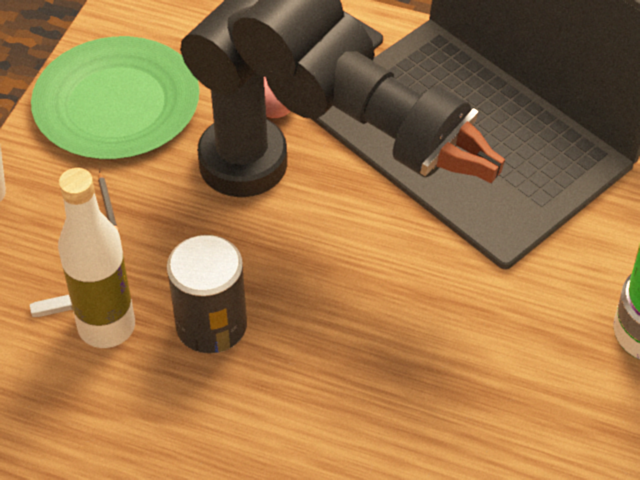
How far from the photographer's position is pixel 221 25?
4.857ft

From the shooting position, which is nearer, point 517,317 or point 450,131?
point 450,131

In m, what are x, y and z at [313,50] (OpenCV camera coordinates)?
(-0.006, -0.182, 1.423)

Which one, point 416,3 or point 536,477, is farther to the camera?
point 416,3

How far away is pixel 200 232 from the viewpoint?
161.4cm

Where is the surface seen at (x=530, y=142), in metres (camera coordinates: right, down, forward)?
(0.238, -0.110, 1.673)

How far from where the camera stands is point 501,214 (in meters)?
1.610

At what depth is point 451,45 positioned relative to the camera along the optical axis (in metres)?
1.769

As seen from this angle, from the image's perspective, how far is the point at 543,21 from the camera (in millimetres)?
1653

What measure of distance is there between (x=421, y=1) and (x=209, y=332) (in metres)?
1.573

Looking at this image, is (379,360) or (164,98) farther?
(164,98)

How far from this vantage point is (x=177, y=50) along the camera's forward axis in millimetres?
1786

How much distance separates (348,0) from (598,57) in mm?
362

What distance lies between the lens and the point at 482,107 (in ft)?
5.600

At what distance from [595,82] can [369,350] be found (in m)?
0.402

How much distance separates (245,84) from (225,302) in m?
0.236

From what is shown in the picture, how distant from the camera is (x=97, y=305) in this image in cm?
146.2
